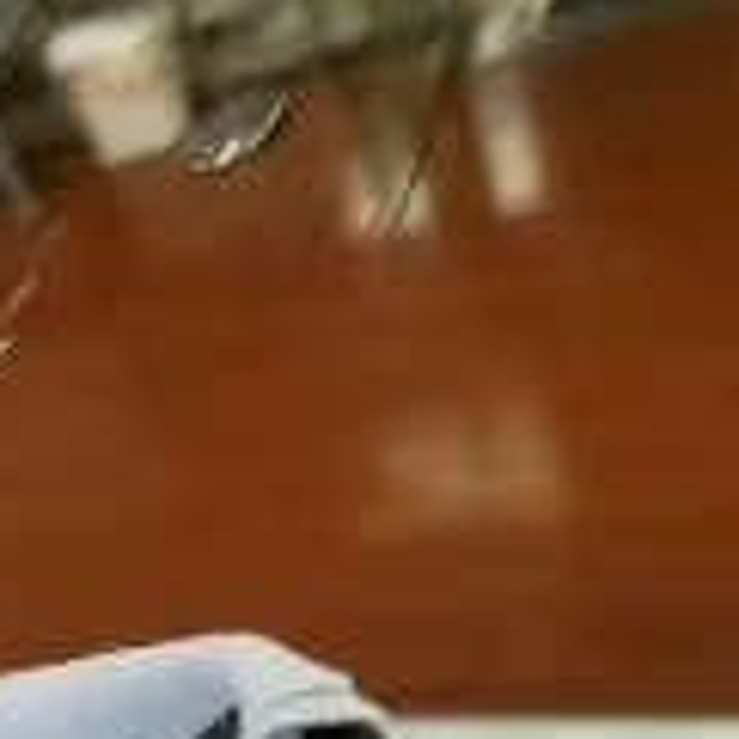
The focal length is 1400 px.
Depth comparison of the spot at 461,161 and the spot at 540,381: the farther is the spot at 461,161.
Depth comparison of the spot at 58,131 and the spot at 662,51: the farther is the spot at 58,131.
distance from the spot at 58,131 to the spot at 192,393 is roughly 0.9m
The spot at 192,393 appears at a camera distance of 2.1m.
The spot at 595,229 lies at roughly 2.1m from the camera.
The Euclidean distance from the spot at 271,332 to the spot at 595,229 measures 0.5m.
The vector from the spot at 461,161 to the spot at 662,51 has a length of 0.4m.
